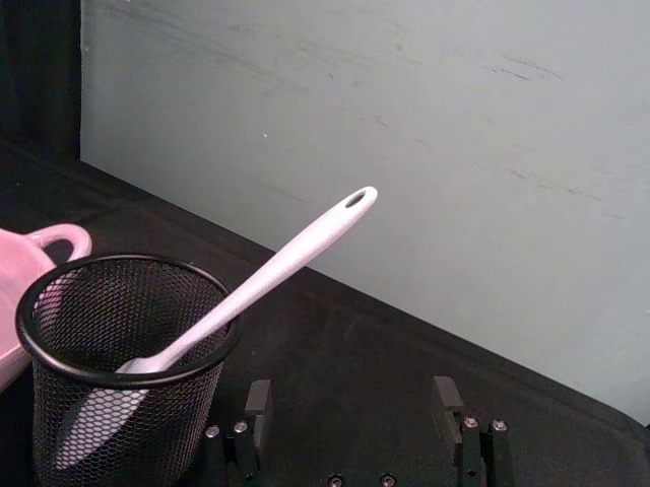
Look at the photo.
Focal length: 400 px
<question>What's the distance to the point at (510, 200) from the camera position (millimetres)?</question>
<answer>654 millimetres.</answer>
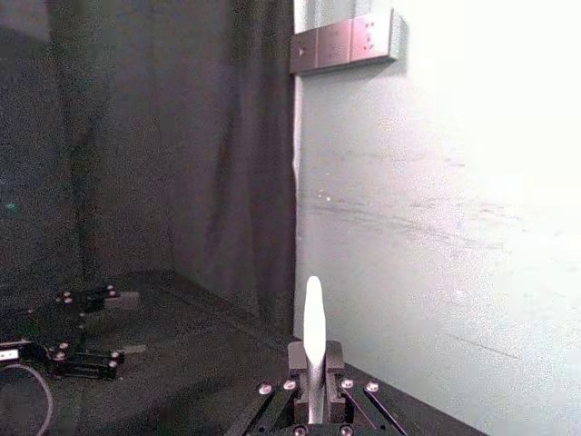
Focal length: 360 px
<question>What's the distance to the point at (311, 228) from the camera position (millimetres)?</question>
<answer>917 millimetres.</answer>
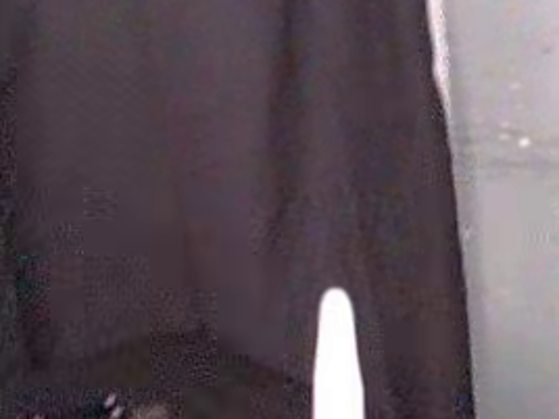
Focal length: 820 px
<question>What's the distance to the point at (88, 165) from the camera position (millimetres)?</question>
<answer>875 millimetres.</answer>
